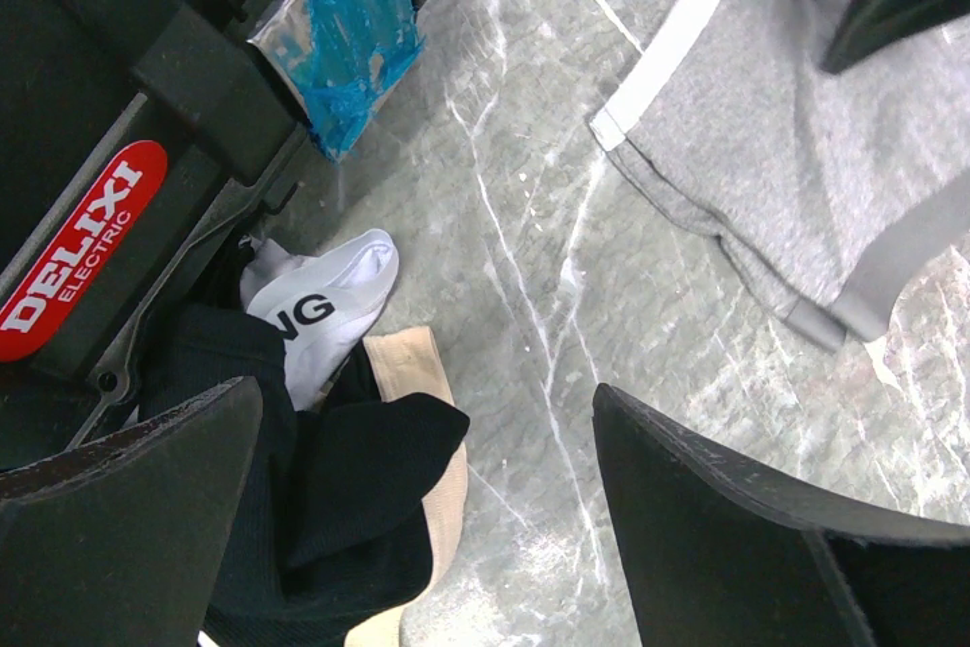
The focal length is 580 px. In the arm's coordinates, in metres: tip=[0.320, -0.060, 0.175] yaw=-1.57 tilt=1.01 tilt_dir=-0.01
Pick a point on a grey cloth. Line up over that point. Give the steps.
Grey cloth: at (833, 171)
Going straight down, the gripper lands at: (428, 396)
Error right in the image ≈ 0.228 m
Error up in the image ≈ 0.131 m
Image right, in the arm's axes = (cos(yaw), sin(yaw)) = (cos(-1.57), sin(-1.57)) = (0.001, -1.000)
Image up, in the arm's axes = (-sin(yaw), cos(yaw)) = (1.000, 0.001)
Move = error right * image right + error up * image up = 0.228 * (0.001, -1.000) + 0.131 * (1.000, 0.001) = (0.131, -0.228) m
Target = tip + move = (0.320, -0.060) + (0.131, -0.228) = (0.451, -0.288) m
Distance to move = sqrt(0.131^2 + (-0.228)^2) = 0.263 m
Lined up before moving (within 0.02 m)? 0.263 >= 0.02, so no
